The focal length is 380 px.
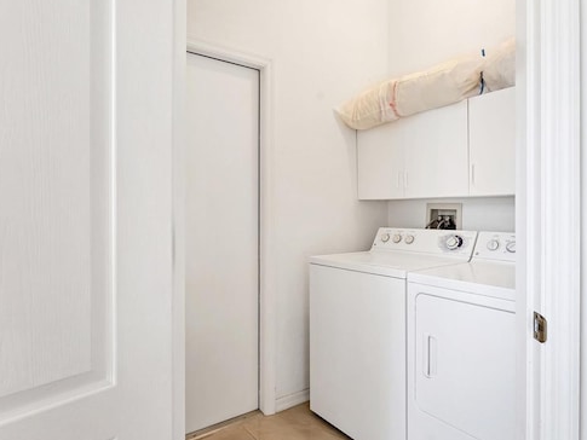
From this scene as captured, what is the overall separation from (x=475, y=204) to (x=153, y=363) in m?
2.05

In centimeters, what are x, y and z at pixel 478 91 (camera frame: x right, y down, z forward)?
(94, -66, 191)

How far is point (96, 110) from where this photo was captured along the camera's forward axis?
2.17ft

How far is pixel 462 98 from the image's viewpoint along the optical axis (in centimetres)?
198

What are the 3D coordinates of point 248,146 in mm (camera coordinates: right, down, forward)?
(-269, -444, 2309)

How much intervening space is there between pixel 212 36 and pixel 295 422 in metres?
2.21

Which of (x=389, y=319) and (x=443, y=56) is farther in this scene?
(x=443, y=56)

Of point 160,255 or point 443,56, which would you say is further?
point 443,56

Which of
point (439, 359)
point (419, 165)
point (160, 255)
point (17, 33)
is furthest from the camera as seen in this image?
point (419, 165)

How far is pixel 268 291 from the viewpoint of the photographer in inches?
89.3

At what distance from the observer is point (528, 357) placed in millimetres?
904

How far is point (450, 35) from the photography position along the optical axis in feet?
7.90

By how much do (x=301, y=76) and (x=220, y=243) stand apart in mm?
1165

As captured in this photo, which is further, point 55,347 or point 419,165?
point 419,165

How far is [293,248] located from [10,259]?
1846mm

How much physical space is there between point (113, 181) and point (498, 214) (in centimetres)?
206

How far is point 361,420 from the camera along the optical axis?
189 centimetres

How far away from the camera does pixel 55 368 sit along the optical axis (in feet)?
2.02

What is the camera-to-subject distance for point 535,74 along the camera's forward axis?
856 millimetres

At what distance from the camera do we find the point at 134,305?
71 cm

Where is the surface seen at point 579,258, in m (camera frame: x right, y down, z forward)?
(0.61, 0.08, 0.79)

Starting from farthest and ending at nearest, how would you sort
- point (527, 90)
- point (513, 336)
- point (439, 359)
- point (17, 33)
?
point (439, 359) > point (513, 336) > point (527, 90) > point (17, 33)

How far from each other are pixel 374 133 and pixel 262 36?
3.05 ft
